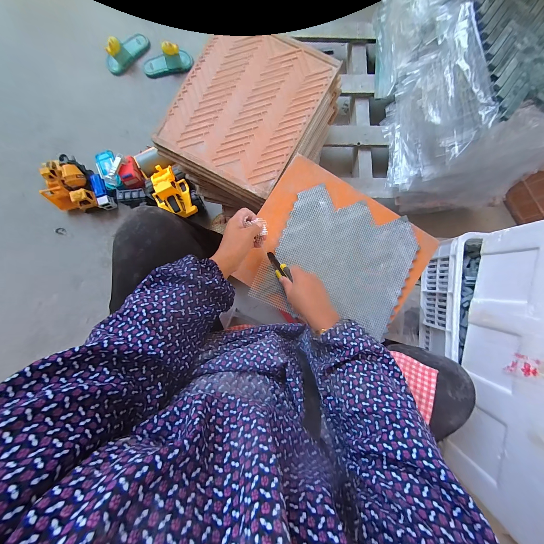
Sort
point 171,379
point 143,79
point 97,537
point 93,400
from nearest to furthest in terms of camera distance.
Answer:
point 97,537, point 93,400, point 171,379, point 143,79

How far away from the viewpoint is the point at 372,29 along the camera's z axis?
2.217 ft

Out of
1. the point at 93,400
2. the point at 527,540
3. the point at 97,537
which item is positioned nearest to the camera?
the point at 97,537

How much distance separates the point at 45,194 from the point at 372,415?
3.005 feet

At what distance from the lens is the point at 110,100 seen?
0.719 metres

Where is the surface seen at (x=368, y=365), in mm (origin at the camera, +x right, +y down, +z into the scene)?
(129, 124, 304)

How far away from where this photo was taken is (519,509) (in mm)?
351

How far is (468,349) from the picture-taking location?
1.645 feet

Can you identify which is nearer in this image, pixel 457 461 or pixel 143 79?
pixel 457 461

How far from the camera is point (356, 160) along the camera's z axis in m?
0.718

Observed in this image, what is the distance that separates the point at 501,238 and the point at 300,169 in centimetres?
43.7

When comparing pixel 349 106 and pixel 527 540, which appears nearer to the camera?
pixel 527 540

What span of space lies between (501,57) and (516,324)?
0.459m

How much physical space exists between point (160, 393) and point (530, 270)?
618mm

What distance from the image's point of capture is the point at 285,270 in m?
0.442

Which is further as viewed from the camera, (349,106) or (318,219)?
(349,106)

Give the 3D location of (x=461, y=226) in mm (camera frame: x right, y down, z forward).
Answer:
(638, -154, 769)

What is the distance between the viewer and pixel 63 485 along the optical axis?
0.146 metres

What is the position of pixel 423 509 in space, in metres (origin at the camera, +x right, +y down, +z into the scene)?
(0.131, 0.205, 0.197)

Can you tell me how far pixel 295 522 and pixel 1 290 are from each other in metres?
0.902

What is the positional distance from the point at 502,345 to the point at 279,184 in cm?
52.8

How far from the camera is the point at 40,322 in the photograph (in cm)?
66.0

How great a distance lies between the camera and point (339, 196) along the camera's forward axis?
1.548ft
